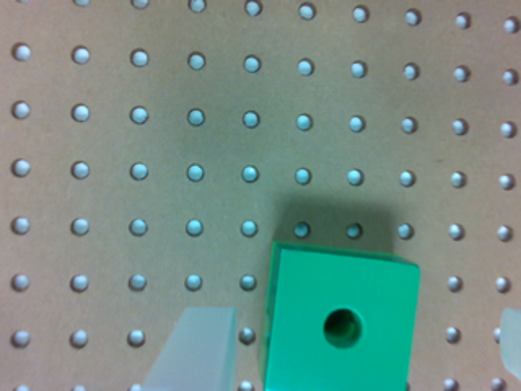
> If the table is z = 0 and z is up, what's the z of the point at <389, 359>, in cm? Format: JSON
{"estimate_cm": 3.2}
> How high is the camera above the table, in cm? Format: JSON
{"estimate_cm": 23.5}
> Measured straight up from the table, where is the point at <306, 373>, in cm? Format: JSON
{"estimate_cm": 3.1}
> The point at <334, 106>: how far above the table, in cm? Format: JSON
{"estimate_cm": 0.0}
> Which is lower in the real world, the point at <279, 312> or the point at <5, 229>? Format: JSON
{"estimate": "point at <5, 229>"}
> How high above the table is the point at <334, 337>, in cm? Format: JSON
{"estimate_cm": 2.0}
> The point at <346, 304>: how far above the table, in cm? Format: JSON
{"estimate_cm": 3.1}
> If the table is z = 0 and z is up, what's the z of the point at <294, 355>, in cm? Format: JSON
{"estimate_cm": 3.1}
